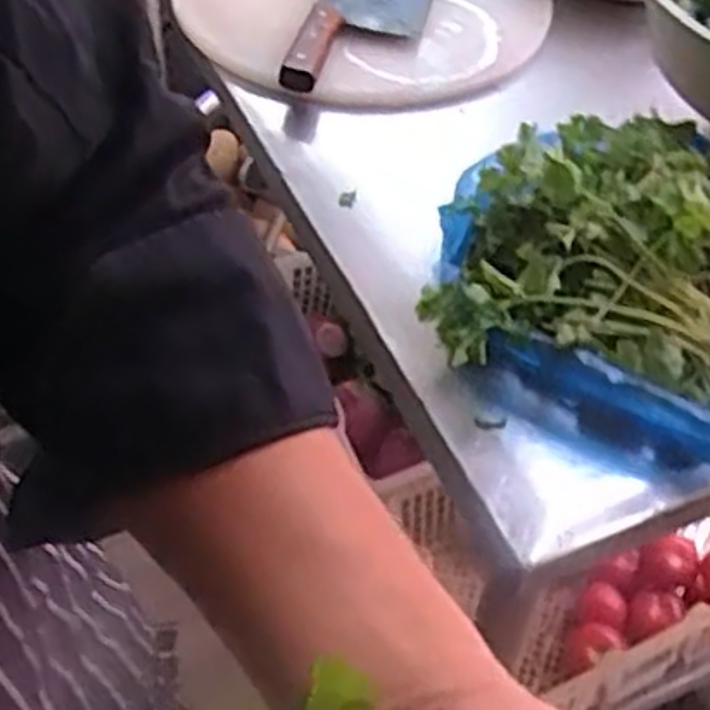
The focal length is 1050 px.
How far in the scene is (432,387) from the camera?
711mm

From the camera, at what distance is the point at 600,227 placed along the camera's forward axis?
2.217 feet

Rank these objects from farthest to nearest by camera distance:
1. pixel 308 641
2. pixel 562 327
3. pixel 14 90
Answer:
pixel 562 327 > pixel 308 641 > pixel 14 90

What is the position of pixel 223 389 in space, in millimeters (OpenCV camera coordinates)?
(-44, 11, 360)

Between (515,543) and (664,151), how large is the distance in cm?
28.3

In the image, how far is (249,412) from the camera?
0.361 m

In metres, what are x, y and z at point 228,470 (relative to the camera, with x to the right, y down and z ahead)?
(-0.042, 0.038, 0.360)

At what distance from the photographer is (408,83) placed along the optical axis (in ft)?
2.972

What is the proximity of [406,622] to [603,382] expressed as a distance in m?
0.345

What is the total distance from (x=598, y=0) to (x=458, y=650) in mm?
853

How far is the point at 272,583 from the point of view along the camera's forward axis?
0.352 metres

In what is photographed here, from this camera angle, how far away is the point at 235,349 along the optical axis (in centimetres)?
36.3

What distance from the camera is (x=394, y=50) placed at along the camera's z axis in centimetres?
93.2

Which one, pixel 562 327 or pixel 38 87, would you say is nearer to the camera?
pixel 38 87

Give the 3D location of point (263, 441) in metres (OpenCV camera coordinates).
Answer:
(-0.031, 0.029, 0.360)

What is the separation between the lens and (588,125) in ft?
2.355

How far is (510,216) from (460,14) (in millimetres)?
369

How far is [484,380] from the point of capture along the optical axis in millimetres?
711

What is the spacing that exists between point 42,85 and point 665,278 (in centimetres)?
46.5

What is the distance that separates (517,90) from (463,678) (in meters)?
0.758

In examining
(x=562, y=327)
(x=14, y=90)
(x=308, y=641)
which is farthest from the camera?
(x=562, y=327)

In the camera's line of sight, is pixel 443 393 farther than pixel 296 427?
Yes

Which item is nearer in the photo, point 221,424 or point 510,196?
point 221,424
